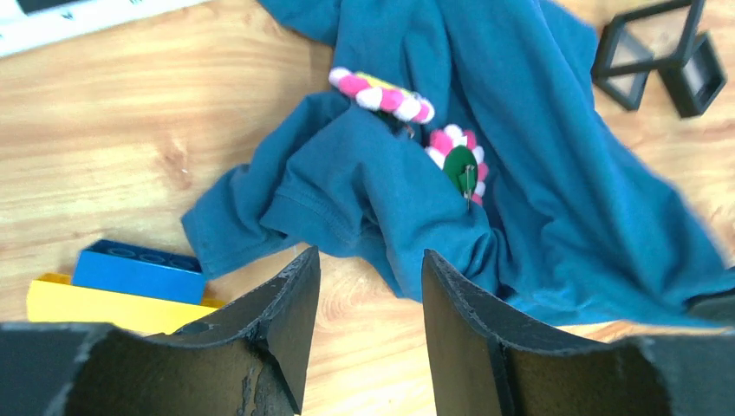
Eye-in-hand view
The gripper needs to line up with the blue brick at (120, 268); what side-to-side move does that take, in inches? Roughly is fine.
5 inches left
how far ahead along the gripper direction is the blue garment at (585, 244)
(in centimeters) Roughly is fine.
6 centimeters
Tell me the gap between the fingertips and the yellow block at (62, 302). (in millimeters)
170 millimeters
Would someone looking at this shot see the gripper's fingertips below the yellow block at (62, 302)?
No
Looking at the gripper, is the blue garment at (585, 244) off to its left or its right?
Right
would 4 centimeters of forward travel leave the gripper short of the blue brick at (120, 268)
No
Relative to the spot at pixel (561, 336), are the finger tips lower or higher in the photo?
Higher
